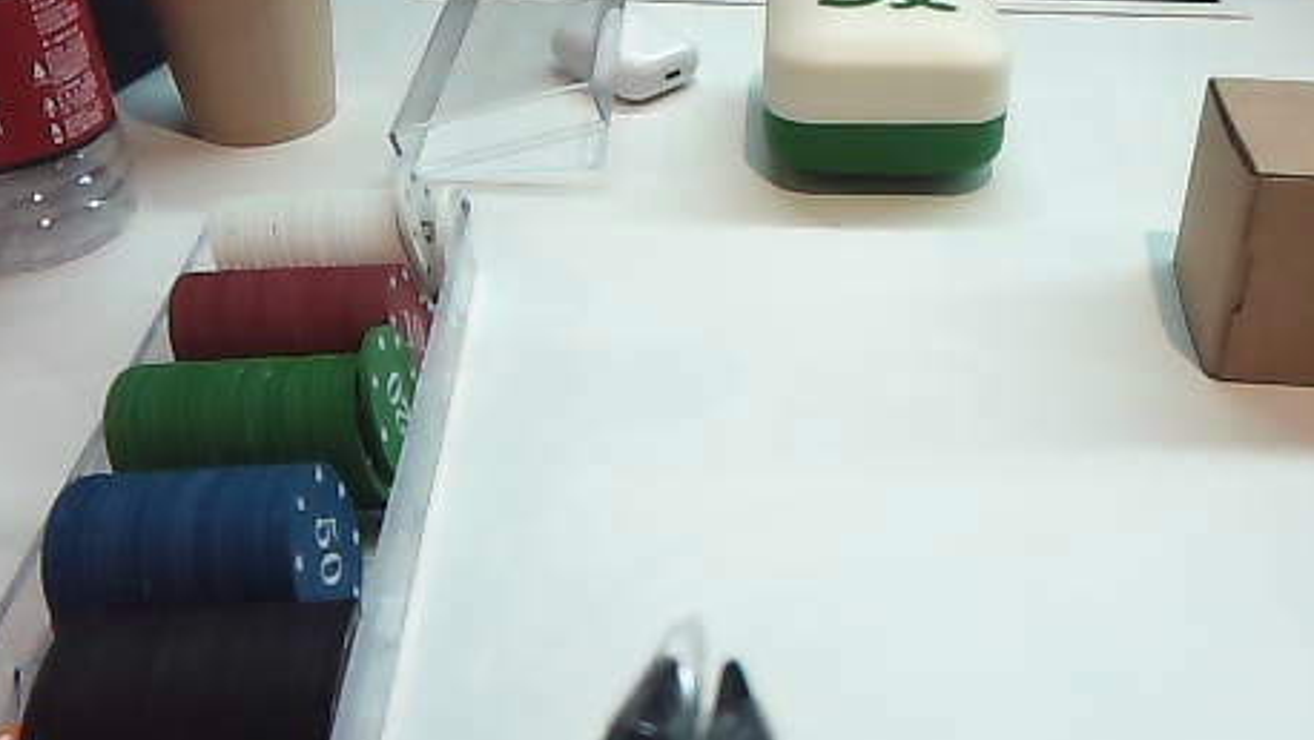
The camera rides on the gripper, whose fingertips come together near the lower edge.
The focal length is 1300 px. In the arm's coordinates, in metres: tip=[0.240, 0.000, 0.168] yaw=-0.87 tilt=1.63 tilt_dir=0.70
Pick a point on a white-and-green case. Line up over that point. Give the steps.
White-and-green case: at (882, 64)
Going straight down, the gripper lands: below the image
Offset right in the image ≈ 0.028 m
Offset up in the image ≈ 0.344 m
Image right, in the arm's axes = (cos(yaw), sin(yaw)) = (cos(-0.87), sin(-0.87)) = (0.645, -0.764)
Image up, in the arm's axes = (-sin(yaw), cos(yaw)) = (0.764, 0.645)
Move = offset right × image right + offset up × image up = 0.028 × (0.645, -0.764) + 0.344 × (0.764, 0.645) = (0.281, 0.200) m
New position = tip + move = (0.240, 0.000) + (0.281, 0.200) = (0.521, 0.200) m
Length of the move = √(0.281² + 0.200²) = 0.345 m
Already lined up (within 0.02 m)? 0.345 ≥ 0.02, so no
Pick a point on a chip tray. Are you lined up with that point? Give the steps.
Chip tray: at (400, 480)
Going straight down, the gripper lands: below the image
Offset right in the image ≈ -0.091 m
Offset up in the image ≈ 0.176 m
Image right, in the arm's axes = (cos(yaw), sin(yaw)) = (cos(-0.87), sin(-0.87)) = (0.645, -0.764)
Image up, in the arm's axes = (-sin(yaw), cos(yaw)) = (0.764, 0.645)
Move = offset right × image right + offset up × image up = -0.091 × (0.645, -0.764) + 0.176 × (0.764, 0.645) = (0.076, 0.183) m
New position = tip + move = (0.240, 0.000) + (0.076, 0.183) = (0.316, 0.183) m
Length of the move = √(0.076² + 0.183²) = 0.198 m
Lined up (within 0.02 m)? 0.198 ≥ 0.02, so no
